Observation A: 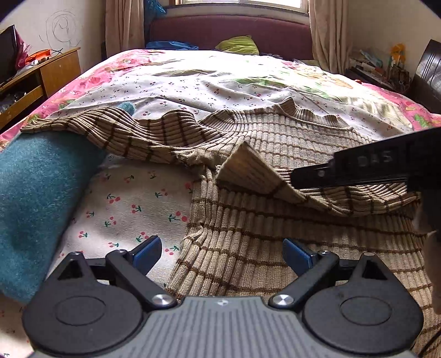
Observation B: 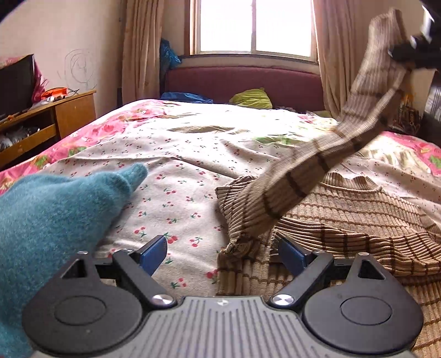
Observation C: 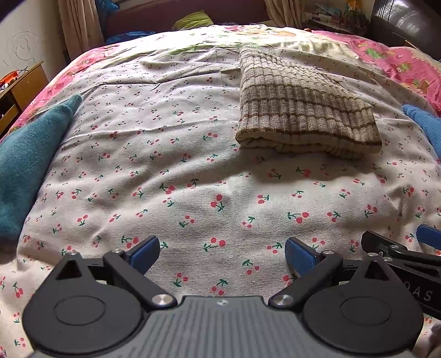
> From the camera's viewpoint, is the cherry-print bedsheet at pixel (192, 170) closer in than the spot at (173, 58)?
yes
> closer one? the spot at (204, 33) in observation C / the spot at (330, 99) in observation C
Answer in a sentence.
Depth-wise, of the spot at (204, 33) in observation C and the spot at (330, 99) in observation C, the nearer is the spot at (330, 99) in observation C.
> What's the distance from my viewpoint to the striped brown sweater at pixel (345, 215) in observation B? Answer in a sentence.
The estimated depth of the striped brown sweater at pixel (345, 215) in observation B from the camera is 0.254m.
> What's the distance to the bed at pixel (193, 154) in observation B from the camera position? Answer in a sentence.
The camera depth at the bed at pixel (193, 154) in observation B is 0.385m.
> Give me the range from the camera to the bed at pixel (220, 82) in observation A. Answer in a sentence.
Judging by eye, the bed at pixel (220, 82) in observation A is 0.478m from the camera.
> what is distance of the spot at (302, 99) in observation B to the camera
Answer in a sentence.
The depth of the spot at (302, 99) in observation B is 1.754m.
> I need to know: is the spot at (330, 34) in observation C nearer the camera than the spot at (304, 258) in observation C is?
no
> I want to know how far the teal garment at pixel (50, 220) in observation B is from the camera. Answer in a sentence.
The image puts the teal garment at pixel (50, 220) in observation B at a depth of 0.142m.
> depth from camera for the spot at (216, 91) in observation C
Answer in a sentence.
The z-distance from the camera to the spot at (216, 91) in observation C is 0.331m.
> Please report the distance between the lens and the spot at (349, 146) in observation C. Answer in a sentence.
The estimated depth of the spot at (349, 146) in observation C from the camera is 0.210m.
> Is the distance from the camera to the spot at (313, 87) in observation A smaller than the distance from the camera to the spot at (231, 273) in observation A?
no
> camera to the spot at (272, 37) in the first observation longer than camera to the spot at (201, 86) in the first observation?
yes
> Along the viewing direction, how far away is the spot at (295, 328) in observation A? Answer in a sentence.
The camera depth at the spot at (295, 328) in observation A is 0.045m.
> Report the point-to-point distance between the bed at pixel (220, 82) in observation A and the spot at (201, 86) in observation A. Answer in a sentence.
A straight line from the bed at pixel (220, 82) in observation A to the spot at (201, 86) in observation A would be 0.059m long.
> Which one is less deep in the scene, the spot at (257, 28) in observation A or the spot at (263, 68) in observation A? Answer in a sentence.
The nearer to the camera, of the spot at (257, 28) in observation A and the spot at (263, 68) in observation A, is the spot at (263, 68) in observation A.
